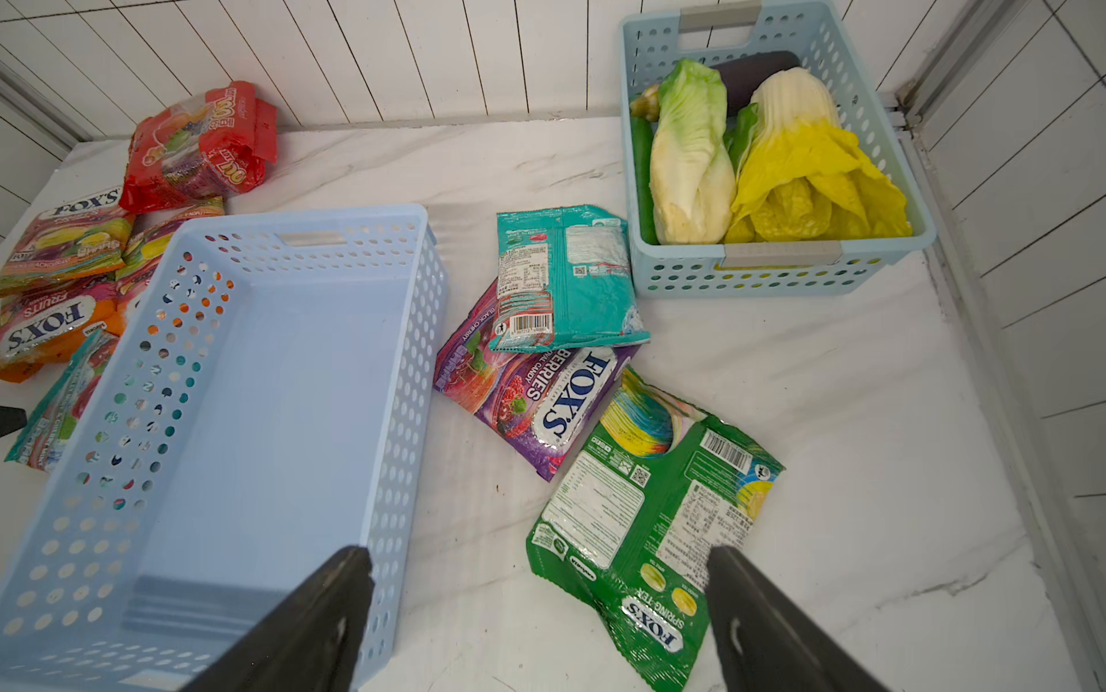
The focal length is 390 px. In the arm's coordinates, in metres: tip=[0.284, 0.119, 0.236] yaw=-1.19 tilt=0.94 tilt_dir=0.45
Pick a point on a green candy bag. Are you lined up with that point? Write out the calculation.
Green candy bag: at (662, 491)
Spot straight below the gripper: (568, 563)
Gap right in the image: about 0.072 m
Gap up in the image: about 0.045 m
Image right, in the arm's axes = (cos(yaw), sin(yaw)) = (cos(-1.19), sin(-1.19)) = (0.372, -0.928)
Image up, in the arm's axes = (-sin(yaw), cos(yaw)) = (0.928, 0.372)
Move = gap right * image right + gap up * image up = 0.072 * (0.372, -0.928) + 0.045 * (0.928, 0.372) = (0.069, -0.050) m
New position = tip + move = (0.284, 0.119) + (0.069, -0.050) = (0.353, 0.069) m
Distance to move = sqrt(0.069^2 + (-0.050)^2) = 0.085 m
Lined up (within 0.02 m)? 0.085 >= 0.02, so no
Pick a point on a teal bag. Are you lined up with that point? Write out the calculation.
Teal bag: at (566, 304)
Spot straight below the gripper: (568, 563)
Gap right in the image: about 0.005 m
Gap up in the image: about 0.185 m
Image right, in the arm's axes = (cos(yaw), sin(yaw)) = (cos(-1.19), sin(-1.19)) = (0.372, -0.928)
Image up, in the arm's axes = (-sin(yaw), cos(yaw)) = (0.928, 0.372)
Move = gap right * image right + gap up * image up = 0.005 * (0.372, -0.928) + 0.185 * (0.928, 0.372) = (0.174, 0.064) m
New position = tip + move = (0.284, 0.119) + (0.174, 0.064) = (0.458, 0.183) m
Distance to move = sqrt(0.174^2 + 0.064^2) = 0.185 m
Lined up (within 0.02 m)? 0.185 >= 0.02, so no
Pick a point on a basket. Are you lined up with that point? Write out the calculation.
Basket: at (243, 452)
Spot straight below the gripper: (568, 563)
Gap right in the image: about -0.293 m
Gap up in the image: about 0.082 m
Image right, in the arm's axes = (cos(yaw), sin(yaw)) = (cos(-1.19), sin(-1.19)) = (0.372, -0.928)
Image up, in the arm's axes = (-sin(yaw), cos(yaw)) = (0.928, 0.372)
Move = gap right * image right + gap up * image up = -0.293 * (0.372, -0.928) + 0.082 * (0.928, 0.372) = (-0.033, 0.302) m
New position = tip + move = (0.284, 0.119) + (-0.033, 0.302) = (0.251, 0.421) m
Distance to move = sqrt((-0.033)^2 + 0.302^2) = 0.304 m
Lined up (within 0.02 m)? 0.304 >= 0.02, so no
